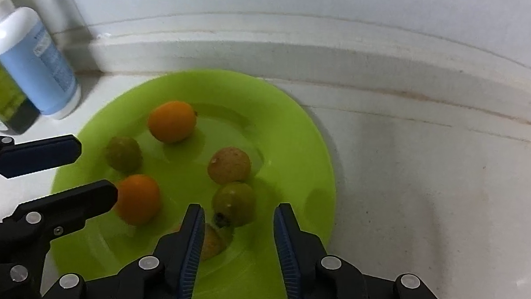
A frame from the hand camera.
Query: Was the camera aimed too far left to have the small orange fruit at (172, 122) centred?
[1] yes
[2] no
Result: [2] no
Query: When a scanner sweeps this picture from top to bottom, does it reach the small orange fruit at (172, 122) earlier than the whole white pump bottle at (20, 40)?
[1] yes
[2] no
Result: [2] no
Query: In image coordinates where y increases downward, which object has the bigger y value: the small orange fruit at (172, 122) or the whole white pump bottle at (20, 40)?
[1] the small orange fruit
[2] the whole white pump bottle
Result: [1] the small orange fruit
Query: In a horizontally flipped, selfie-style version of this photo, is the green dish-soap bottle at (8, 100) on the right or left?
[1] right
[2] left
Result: [1] right
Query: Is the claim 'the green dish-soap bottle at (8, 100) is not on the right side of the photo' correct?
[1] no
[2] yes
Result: [2] yes
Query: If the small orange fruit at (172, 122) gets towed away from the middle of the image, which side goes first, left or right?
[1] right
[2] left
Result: [2] left
